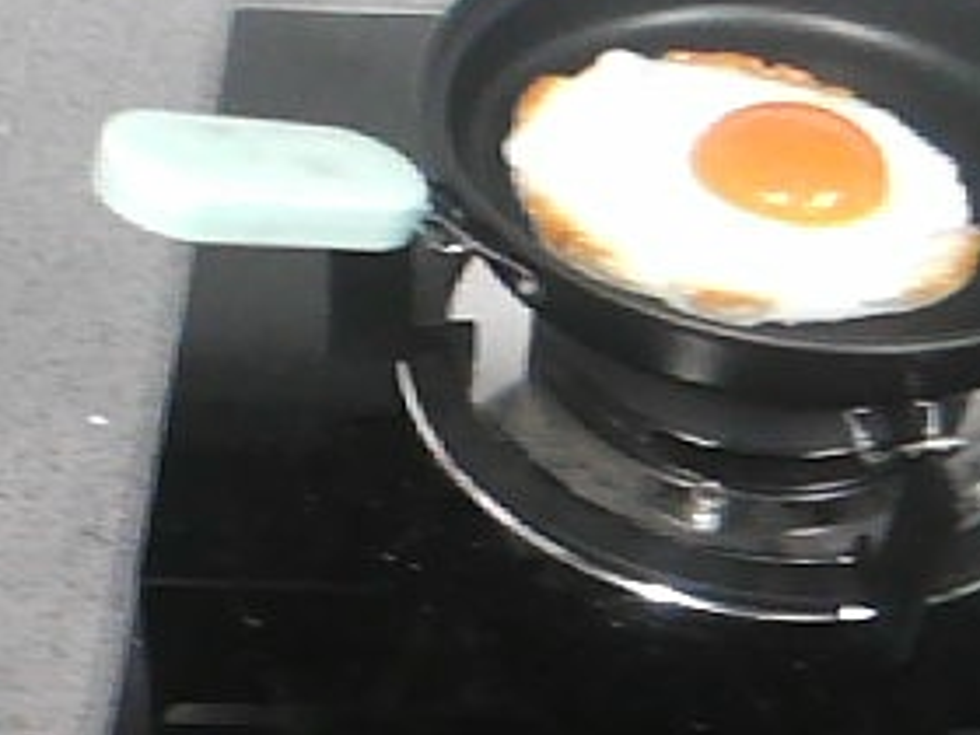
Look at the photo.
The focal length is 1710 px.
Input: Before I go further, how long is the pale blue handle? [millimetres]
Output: 64 mm
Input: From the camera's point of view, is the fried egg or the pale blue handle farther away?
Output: the fried egg
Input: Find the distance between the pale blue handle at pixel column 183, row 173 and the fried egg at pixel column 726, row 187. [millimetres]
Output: 131 mm
